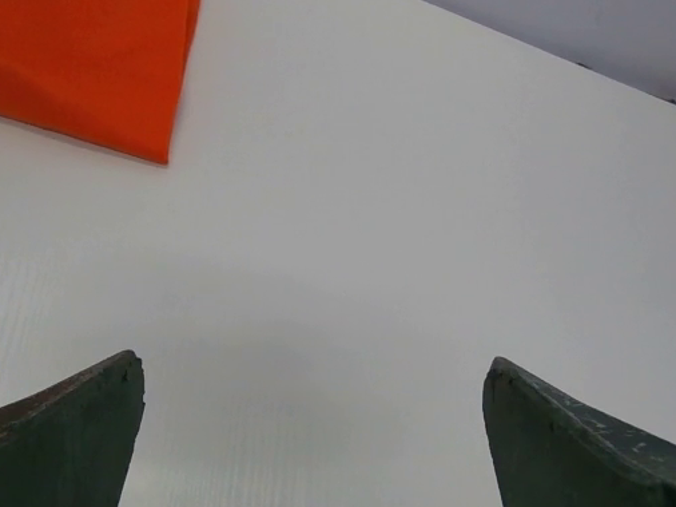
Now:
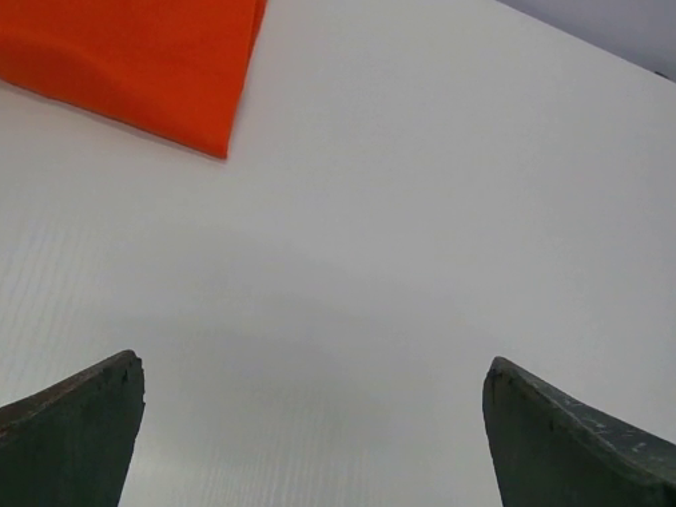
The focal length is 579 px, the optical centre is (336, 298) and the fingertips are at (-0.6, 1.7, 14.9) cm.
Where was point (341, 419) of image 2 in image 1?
[310, 423]
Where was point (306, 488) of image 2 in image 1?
[282, 491]
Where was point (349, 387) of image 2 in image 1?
[314, 390]
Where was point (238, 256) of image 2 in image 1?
[188, 262]
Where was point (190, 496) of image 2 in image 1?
[166, 503]
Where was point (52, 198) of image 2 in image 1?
out of view
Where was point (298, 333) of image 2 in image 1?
[257, 338]
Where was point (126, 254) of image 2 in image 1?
[74, 266]
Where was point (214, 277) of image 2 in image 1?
[166, 284]
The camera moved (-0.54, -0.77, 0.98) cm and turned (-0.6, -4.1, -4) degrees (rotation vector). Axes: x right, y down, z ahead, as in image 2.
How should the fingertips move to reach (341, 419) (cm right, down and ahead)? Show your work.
In image 1: (310, 423)
Lens distortion: small
Without the rotation = (310, 423) rotated by (0.6, 4.1, 4) degrees = (343, 416)
Parallax in y = 416 - 419 = -3 px, too small to triangulate
Depth ~ 34.8 cm
Right of the camera = (x - centre x) * depth / focal length = (341 - 336) * 34.8 / 579 = 0.3 cm
Down from the camera = (y - centre y) * depth / focal length = (419 - 298) * 34.8 / 579 = 7.3 cm
From the fingertips = (right, down, depth) - fingertips = (0.3, 7.3, 34.8) - (-0.6, 1.7, 14.9) = (0.9, 5.6, 19.9) cm
Is that point where the fingertips would close? no
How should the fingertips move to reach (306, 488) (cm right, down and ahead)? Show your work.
In image 1: (282, 491)
Lens distortion: small
Without the rotation = (282, 491) rotated by (0.6, 4.1, 4) degrees = (311, 481)
Parallax in y = 481 - 488 = -7 px, too small to triangulate
Depth ~ 32.6 cm
Right of the camera = (x - centre x) * depth / focal length = (306 - 336) * 32.6 / 579 = -1.7 cm
Down from the camera = (y - centre y) * depth / focal length = (488 - 298) * 32.6 / 579 = 10.7 cm
From the fingertips = (right, down, depth) - fingertips = (-1.7, 10.7, 32.6) - (-0.6, 1.7, 14.9) = (-1.1, 9.0, 17.7) cm
Is that point where the fingertips would close? no
